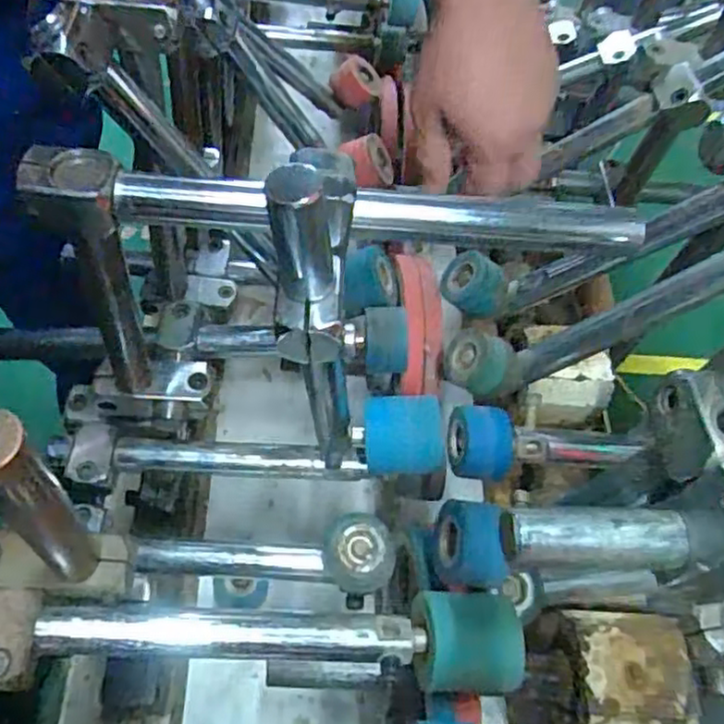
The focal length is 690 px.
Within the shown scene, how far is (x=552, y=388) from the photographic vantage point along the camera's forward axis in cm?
65.1

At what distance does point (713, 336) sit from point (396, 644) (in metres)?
0.27

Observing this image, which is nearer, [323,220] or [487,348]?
[323,220]

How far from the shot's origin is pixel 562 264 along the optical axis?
0.54m

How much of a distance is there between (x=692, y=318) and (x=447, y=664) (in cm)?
26.0

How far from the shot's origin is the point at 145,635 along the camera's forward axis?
1.255 feet

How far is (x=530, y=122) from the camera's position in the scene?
1.299ft

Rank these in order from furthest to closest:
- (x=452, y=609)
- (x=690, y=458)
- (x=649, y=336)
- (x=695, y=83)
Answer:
(x=695, y=83) → (x=649, y=336) → (x=452, y=609) → (x=690, y=458)

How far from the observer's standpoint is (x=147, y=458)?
50.8cm

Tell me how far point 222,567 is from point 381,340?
7.66 inches

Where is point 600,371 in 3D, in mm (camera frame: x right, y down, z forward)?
(217, 5, 649)

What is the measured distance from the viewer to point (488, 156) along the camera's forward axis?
1.358ft

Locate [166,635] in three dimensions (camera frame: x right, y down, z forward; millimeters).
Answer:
(-105, 143, 385)

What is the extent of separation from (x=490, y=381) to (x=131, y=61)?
332mm

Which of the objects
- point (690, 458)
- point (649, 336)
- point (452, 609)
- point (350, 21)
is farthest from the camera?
point (350, 21)

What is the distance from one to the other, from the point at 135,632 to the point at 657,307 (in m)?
0.37

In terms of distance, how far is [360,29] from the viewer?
30.30 inches

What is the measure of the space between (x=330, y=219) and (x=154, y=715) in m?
0.51

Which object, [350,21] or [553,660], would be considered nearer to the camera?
[553,660]

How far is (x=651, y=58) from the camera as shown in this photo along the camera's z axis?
0.54 m

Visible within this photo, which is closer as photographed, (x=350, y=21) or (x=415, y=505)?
(x=415, y=505)

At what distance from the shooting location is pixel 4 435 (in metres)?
0.24

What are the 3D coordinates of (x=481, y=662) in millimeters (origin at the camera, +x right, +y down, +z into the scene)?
(64, 161, 407)
